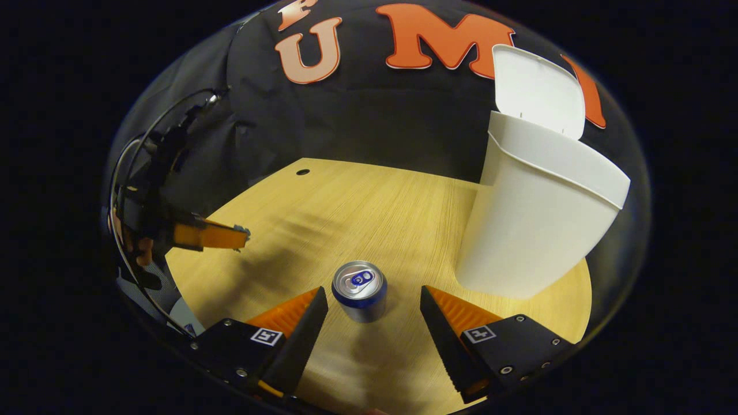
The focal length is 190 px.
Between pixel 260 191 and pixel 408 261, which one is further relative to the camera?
pixel 260 191

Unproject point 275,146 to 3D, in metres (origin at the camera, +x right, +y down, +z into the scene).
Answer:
(-0.421, -0.335, 0.707)

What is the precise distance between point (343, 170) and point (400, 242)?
42.1 centimetres

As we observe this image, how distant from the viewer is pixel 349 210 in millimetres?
462

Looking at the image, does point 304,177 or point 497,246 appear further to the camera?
point 304,177

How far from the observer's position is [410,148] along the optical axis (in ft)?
1.851

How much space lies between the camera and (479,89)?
297mm

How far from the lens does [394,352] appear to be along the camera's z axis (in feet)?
0.608

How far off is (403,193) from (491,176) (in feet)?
1.099

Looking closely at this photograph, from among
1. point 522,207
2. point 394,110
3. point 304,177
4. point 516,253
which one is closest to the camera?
point 522,207

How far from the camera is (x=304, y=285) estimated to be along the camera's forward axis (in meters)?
0.287

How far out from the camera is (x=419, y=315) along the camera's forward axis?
0.234 metres

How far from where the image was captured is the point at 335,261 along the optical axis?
329 millimetres

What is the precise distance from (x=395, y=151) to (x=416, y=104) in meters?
0.207

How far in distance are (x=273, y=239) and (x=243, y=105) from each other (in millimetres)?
651

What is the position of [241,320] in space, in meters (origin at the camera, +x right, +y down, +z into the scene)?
(-0.226, 0.214, 0.212)

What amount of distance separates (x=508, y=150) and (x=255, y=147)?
88.3 centimetres

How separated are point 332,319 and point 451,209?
1.271ft

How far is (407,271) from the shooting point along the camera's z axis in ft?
1.001

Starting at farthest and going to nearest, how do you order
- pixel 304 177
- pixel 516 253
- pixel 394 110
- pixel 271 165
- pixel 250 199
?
pixel 271 165, pixel 304 177, pixel 250 199, pixel 394 110, pixel 516 253

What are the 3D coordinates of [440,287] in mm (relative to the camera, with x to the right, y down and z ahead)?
(117, 140, 271)

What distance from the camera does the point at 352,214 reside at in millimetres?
445

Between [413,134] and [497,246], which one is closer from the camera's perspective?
[497,246]
